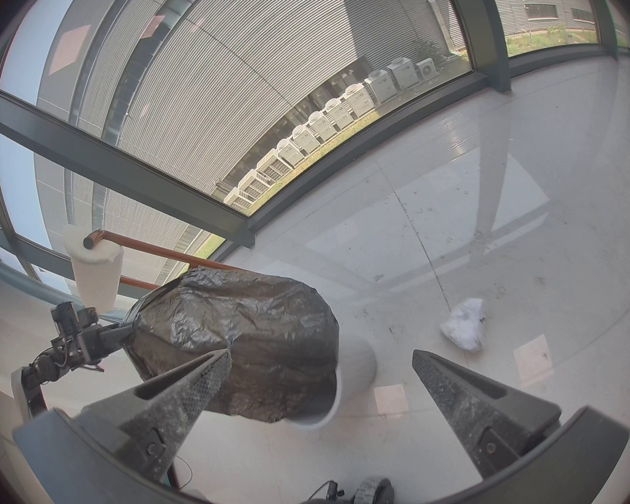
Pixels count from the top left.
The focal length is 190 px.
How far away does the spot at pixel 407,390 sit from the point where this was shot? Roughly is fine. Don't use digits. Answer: Forty centimetres
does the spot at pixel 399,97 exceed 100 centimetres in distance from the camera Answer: No
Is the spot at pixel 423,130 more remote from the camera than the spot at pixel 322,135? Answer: No
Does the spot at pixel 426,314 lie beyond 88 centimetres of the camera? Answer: No
